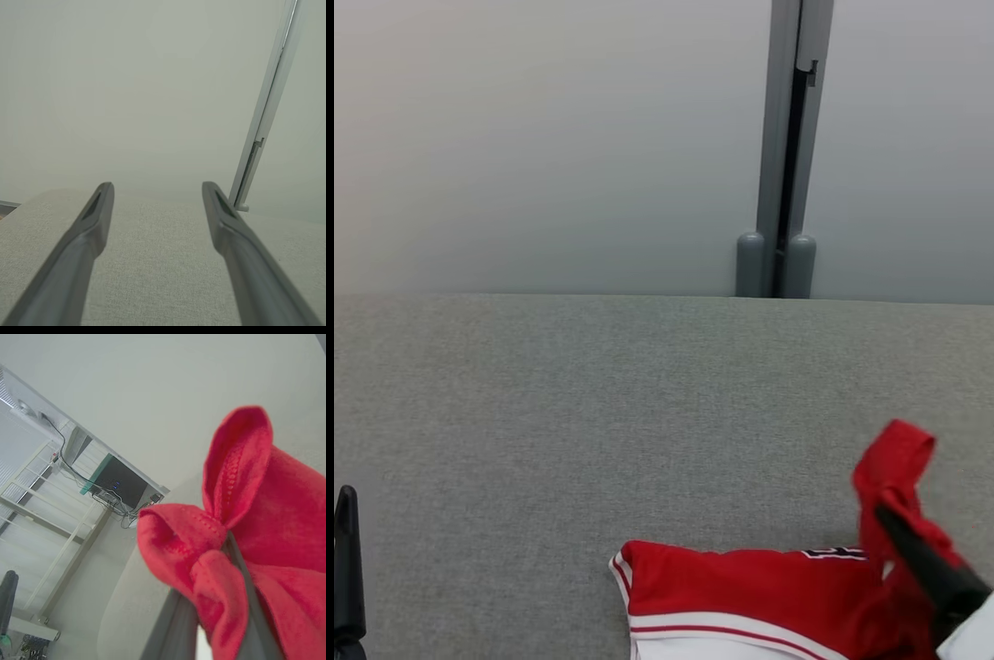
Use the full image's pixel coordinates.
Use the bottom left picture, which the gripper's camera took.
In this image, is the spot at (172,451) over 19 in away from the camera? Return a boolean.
True

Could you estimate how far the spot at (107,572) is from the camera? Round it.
Approx. 2.12 m.

